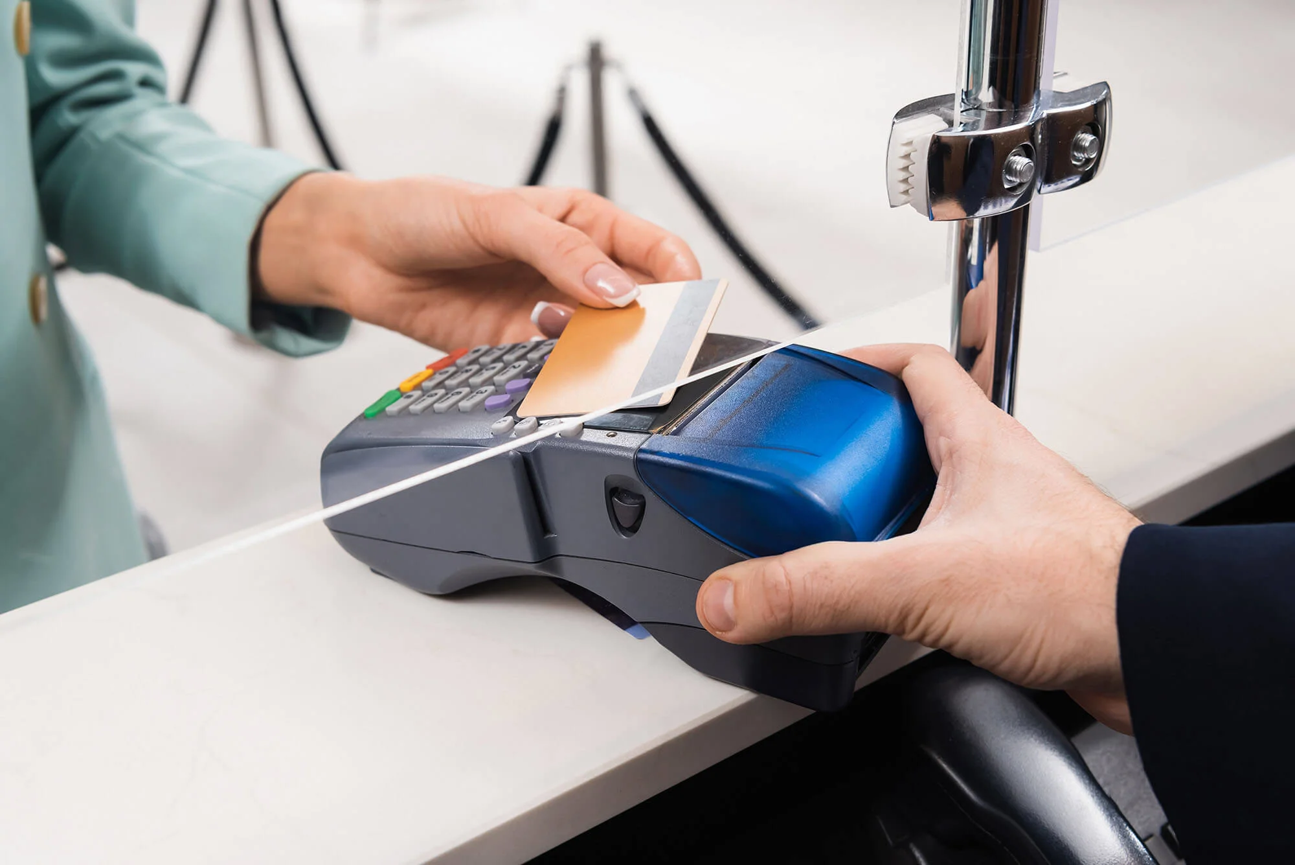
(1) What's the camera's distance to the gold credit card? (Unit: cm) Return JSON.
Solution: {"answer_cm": 45.7}
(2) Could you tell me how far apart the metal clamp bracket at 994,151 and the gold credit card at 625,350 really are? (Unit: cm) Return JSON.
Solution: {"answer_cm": 12.1}
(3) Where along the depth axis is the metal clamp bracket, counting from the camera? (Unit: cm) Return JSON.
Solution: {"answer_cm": 42.3}
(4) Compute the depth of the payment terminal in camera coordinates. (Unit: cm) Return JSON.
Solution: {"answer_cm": 45.1}
